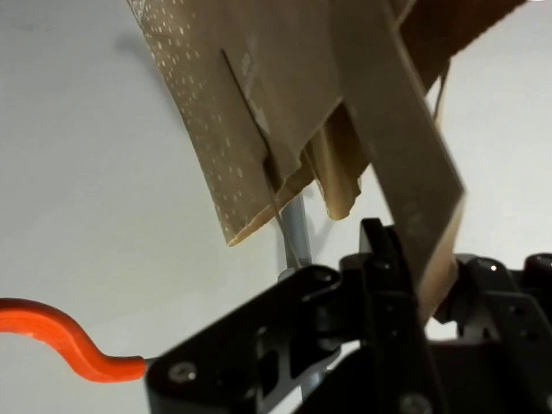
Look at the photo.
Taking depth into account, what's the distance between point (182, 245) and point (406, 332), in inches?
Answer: I'd say 22.7 inches.
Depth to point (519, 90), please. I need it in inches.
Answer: Estimated at 26.8 inches.
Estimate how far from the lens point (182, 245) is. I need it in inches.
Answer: 25.2 inches, roughly.
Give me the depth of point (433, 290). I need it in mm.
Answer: Around 121 millimeters.
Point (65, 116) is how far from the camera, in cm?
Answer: About 76.4 centimeters from the camera.
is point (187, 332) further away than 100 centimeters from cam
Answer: no
